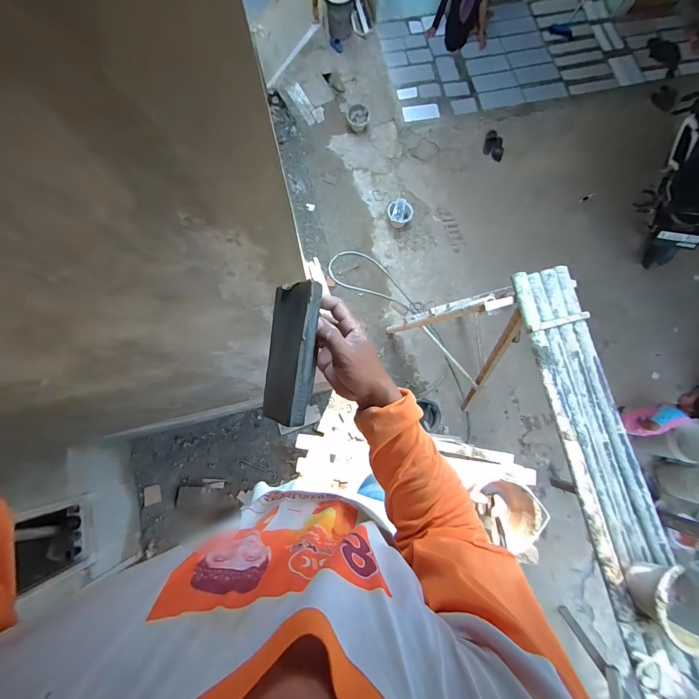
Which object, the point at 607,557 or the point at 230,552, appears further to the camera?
the point at 607,557

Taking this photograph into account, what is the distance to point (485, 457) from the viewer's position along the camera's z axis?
1.428m

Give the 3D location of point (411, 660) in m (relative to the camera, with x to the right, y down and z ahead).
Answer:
(0.039, 0.193, 0.189)

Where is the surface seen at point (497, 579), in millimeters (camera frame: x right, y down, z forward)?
(143, 223, 294)

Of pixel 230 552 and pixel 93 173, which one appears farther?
pixel 93 173

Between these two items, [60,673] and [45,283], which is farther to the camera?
[45,283]

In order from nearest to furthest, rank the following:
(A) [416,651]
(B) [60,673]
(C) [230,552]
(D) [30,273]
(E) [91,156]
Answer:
(B) [60,673] → (A) [416,651] → (C) [230,552] → (E) [91,156] → (D) [30,273]

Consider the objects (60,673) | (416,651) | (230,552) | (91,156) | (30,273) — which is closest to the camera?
(60,673)

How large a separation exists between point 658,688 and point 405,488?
1.780m

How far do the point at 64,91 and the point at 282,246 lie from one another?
0.963 feet

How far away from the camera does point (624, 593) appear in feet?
4.019

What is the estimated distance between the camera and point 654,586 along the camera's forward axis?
1.146 meters

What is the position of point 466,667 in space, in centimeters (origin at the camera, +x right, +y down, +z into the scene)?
(7.4, 20.2, 19.3)

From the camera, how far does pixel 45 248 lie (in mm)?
393

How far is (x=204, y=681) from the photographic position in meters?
0.156

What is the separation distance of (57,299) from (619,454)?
6.389 ft

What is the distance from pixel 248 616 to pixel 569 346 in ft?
5.489

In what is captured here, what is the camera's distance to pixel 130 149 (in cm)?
29.6

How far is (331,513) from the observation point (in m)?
0.375

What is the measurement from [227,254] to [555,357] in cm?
149.8

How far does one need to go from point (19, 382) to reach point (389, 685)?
109.1 centimetres

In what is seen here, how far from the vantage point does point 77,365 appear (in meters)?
0.900

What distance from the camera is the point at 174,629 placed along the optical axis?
184 mm
